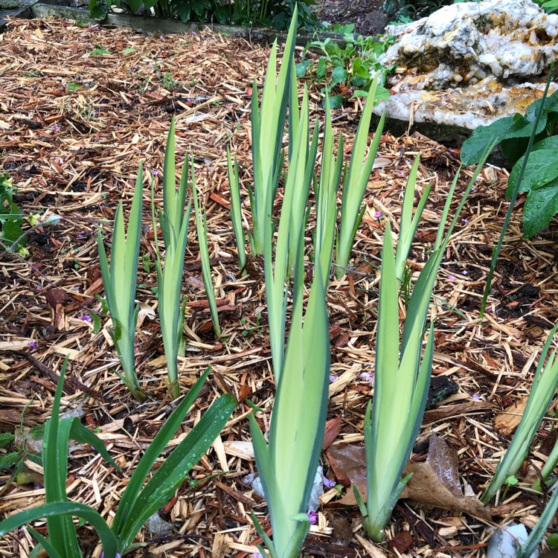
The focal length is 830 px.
I want to know how far the white rock at 313,494 is from the camera.
76.9 cm
Work out whether the broad green leaf at 154,454 or the green shrub leaf at 484,139 is the more distant one.
The green shrub leaf
Camera distance of the young iris shoot at 399,372?
64.5 cm
whats closer to the camera the fallen brown leaf at 440,482 or the surface at 469,399
The fallen brown leaf at 440,482
depth of the surface at 396,402
65.2 cm
What's the distance to the surface at 174,252 from the camera position?
78.2 cm
I want to know how far the surface at 495,102 is from the camera.
141.1 cm
How far are the young iris shoot at 399,372 and the broad green leaf at 154,454 from each other?
21.1 cm
